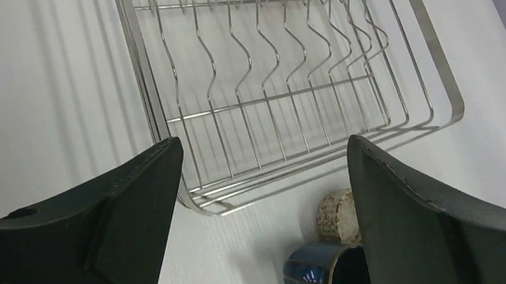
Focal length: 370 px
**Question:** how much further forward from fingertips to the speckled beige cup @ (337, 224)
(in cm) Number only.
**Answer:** 5.8

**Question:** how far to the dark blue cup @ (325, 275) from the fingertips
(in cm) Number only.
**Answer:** 18.7

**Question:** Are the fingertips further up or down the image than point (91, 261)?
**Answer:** up

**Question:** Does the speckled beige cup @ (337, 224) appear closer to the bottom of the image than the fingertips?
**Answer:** yes

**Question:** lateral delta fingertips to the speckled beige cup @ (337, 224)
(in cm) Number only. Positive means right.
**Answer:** 7.6

